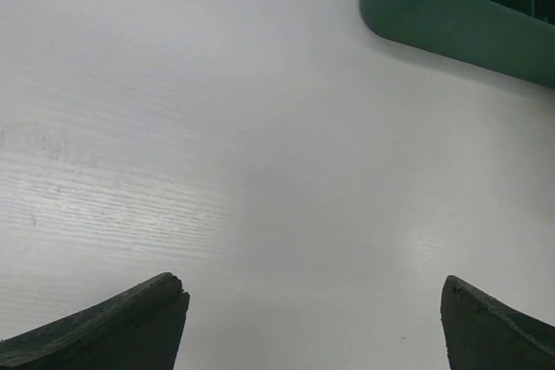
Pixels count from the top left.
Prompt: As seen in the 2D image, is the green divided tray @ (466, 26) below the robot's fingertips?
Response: no

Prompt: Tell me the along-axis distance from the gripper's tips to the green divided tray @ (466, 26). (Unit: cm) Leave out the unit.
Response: 23.5

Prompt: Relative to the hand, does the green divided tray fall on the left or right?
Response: right

